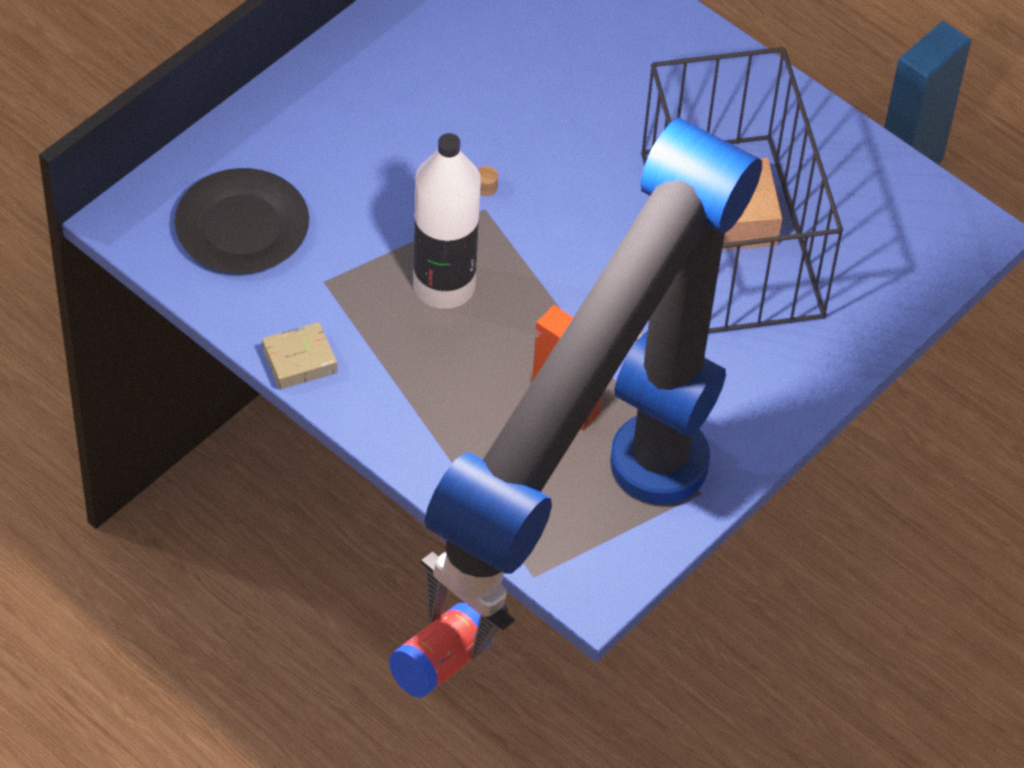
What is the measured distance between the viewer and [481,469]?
3.564 meters

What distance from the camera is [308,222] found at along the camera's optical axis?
4.414 m

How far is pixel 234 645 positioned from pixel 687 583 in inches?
29.05

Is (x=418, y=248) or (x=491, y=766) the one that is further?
(x=491, y=766)

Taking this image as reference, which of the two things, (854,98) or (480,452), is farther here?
(854,98)

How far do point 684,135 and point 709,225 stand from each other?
0.111 metres

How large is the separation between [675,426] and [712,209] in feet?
1.455

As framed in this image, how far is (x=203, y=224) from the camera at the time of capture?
4.417 meters

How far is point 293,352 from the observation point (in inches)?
167.89

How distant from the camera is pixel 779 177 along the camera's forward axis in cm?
450.6

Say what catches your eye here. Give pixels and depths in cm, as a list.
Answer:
- cylinder (488, 180): 445.3 cm

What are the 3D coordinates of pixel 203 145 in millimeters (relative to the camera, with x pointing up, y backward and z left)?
(346, -4507, 448)

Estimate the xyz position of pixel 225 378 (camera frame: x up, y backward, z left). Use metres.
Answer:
(0.009, -5.086, 0.469)

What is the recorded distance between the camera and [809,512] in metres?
5.122

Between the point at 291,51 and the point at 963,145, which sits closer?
the point at 291,51

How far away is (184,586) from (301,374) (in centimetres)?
85.1

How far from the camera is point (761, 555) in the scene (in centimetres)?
507.0

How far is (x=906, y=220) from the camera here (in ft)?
14.685
